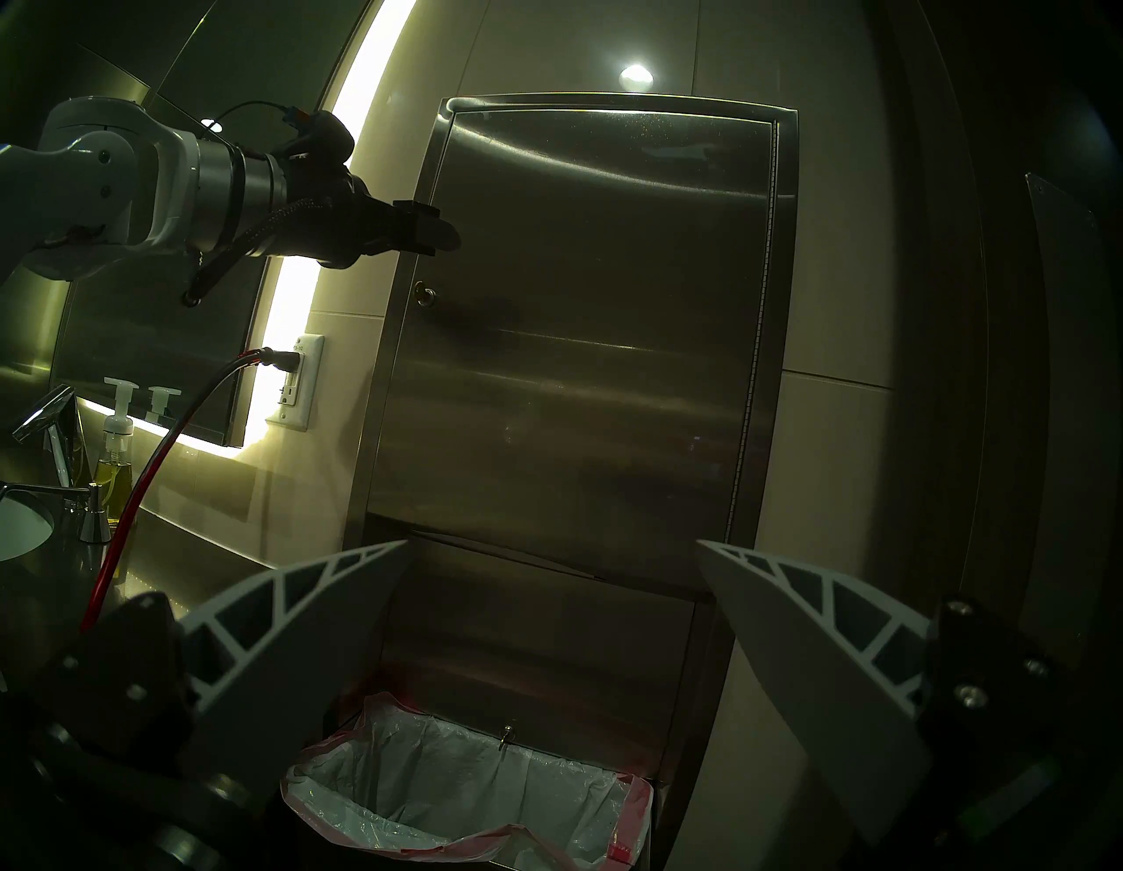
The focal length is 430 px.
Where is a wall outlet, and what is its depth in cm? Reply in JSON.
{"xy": [294, 403], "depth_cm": 50.6}
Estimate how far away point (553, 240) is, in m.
0.453
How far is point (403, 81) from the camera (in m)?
0.522
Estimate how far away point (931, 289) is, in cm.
37.6
